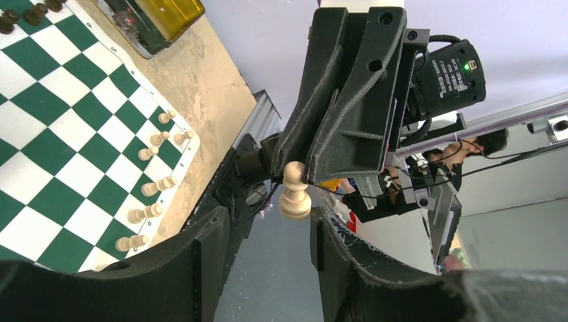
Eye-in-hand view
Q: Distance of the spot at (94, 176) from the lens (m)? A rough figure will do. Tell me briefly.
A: Roughly 0.33m from the viewpoint.
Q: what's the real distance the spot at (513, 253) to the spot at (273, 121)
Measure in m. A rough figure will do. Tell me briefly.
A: 2.85m
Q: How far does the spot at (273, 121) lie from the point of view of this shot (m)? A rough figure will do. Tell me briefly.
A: 0.79m from the camera.
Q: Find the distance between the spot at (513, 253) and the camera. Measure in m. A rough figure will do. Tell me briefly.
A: I'd say 2.54m.
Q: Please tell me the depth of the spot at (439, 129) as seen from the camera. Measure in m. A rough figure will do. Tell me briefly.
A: Estimated at 0.49m.
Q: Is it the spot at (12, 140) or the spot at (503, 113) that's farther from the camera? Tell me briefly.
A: The spot at (503, 113) is deeper.
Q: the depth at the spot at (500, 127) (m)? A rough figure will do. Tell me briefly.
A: 0.70m, roughly.
